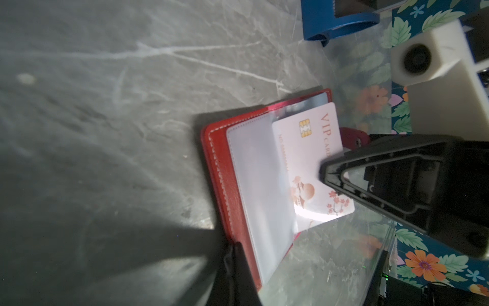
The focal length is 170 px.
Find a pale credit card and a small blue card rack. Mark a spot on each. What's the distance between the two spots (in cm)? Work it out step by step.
Pale credit card: at (304, 148), depth ≈ 12.5 cm
Small blue card rack: at (339, 24), depth ≈ 13.8 cm
Gap in the image plane ≈ 10.0 cm
Depth gap = 13.8 − 12.5 = 1.3 cm
Straight-line distance = √(gap in the image plane² + depth gap²) = √(10.0² + 1.3²) = 10.1 cm
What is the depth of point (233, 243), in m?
0.089
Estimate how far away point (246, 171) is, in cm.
9.6
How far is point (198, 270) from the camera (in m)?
0.085
